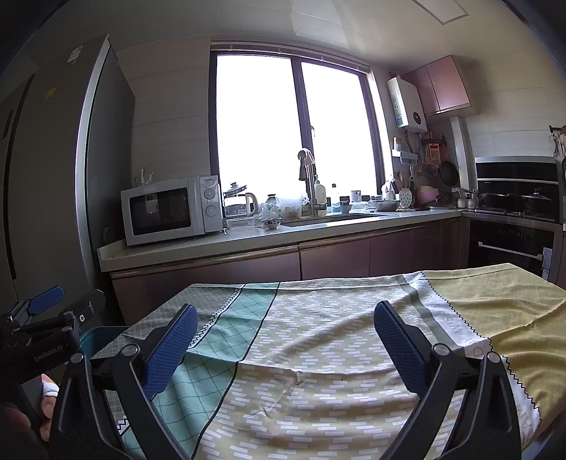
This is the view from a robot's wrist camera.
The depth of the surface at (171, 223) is 0.82 m.
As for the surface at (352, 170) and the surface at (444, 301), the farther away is the surface at (352, 170).
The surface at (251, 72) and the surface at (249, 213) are 1.13 m apart.
